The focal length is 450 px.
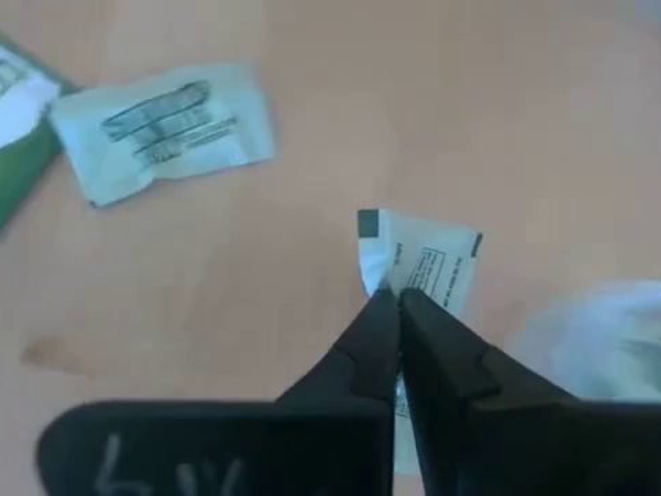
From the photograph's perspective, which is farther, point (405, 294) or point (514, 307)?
point (514, 307)

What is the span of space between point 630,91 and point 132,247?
182 millimetres

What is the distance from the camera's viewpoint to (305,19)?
0.485 ft

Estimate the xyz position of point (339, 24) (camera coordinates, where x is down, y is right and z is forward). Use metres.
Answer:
(-0.075, 0.003, 0.149)

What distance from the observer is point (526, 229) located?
0.15 meters

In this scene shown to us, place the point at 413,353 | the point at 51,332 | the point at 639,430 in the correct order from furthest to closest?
the point at 51,332 > the point at 413,353 > the point at 639,430

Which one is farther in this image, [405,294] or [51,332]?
[51,332]

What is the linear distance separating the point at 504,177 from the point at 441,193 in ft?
0.08

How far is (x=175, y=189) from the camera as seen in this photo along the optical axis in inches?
5.58

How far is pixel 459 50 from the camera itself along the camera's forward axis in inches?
6.03

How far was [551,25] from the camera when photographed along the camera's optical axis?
0.16m

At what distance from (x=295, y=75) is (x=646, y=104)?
129 millimetres

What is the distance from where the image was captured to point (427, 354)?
77 millimetres

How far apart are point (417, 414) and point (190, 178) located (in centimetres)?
9.8

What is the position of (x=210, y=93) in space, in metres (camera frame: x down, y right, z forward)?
(-0.048, -0.037, 0.141)

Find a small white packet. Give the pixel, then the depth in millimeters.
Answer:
(439,269), 108 millimeters

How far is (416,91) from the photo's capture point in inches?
5.95

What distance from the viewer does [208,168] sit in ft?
0.46
